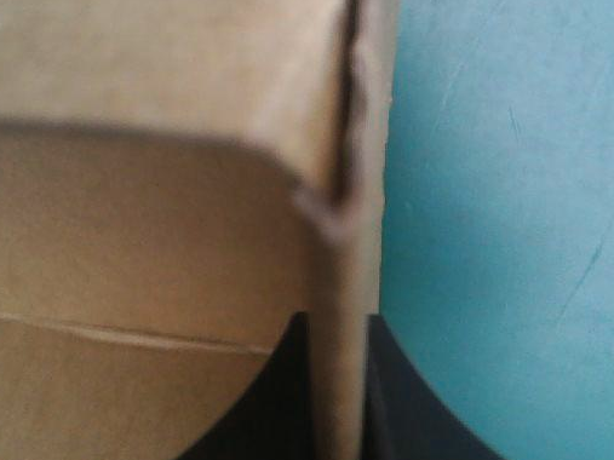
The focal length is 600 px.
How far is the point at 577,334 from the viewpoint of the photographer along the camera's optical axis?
21.2cm

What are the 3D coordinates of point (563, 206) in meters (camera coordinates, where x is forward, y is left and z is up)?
(0.208, -0.091, 0.008)

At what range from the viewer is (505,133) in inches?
8.26

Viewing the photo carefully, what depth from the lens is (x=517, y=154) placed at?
21.0 centimetres

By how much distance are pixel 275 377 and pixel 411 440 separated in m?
0.024

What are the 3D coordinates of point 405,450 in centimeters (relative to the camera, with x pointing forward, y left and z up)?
(7.4, -1.2, -2.7)

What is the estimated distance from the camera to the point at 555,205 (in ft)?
0.685

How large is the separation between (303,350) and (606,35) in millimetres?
167

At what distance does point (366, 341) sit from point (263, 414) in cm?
2.7

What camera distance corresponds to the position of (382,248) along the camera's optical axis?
0.223 m

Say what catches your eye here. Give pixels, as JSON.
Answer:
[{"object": "board", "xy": [188, 56]}]

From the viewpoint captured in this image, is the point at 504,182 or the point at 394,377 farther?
the point at 504,182

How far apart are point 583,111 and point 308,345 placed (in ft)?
0.497

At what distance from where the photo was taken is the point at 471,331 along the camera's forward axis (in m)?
0.220

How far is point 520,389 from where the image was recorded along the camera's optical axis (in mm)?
218

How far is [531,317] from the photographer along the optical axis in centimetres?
21.5

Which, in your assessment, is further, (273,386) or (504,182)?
(504,182)
